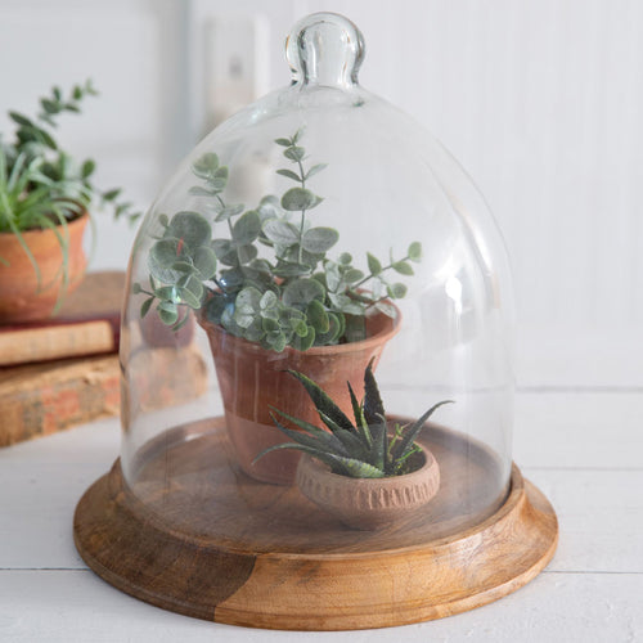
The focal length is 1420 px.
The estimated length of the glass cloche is 36.0 cm.
